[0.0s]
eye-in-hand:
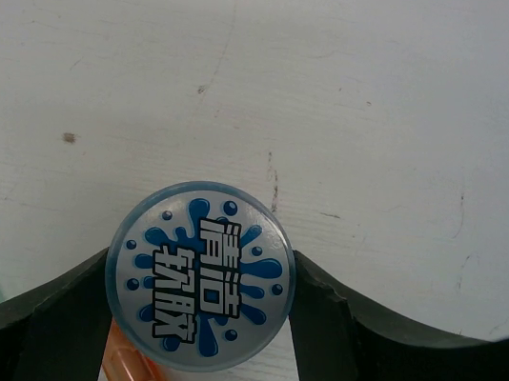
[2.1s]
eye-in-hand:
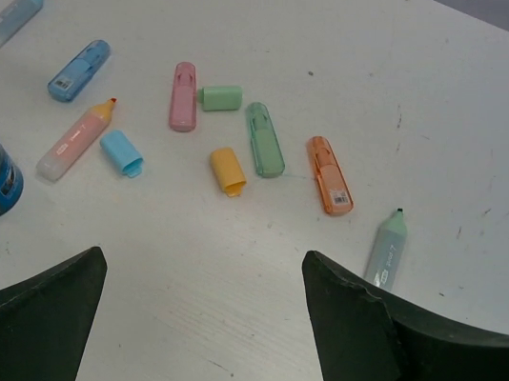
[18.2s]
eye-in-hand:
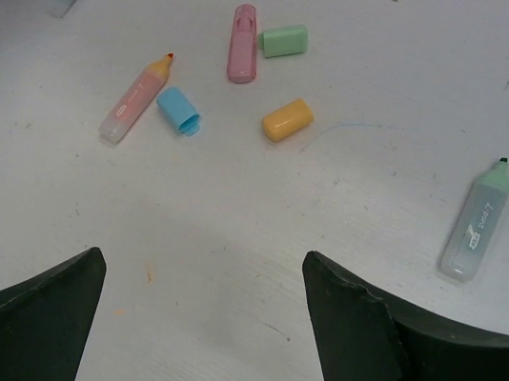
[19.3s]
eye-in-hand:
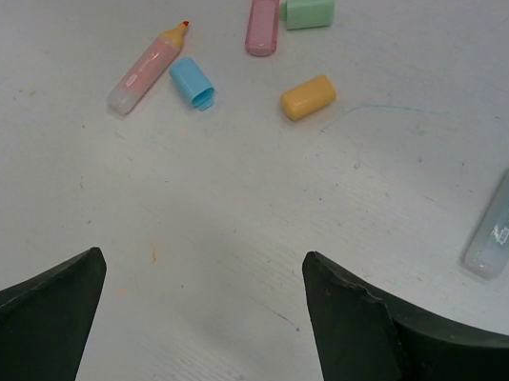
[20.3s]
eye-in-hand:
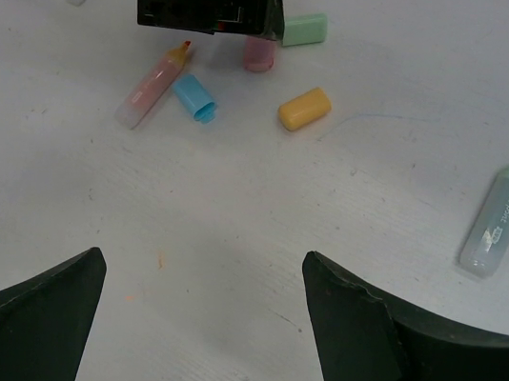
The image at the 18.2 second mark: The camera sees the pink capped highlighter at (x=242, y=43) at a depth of 345 millimeters.
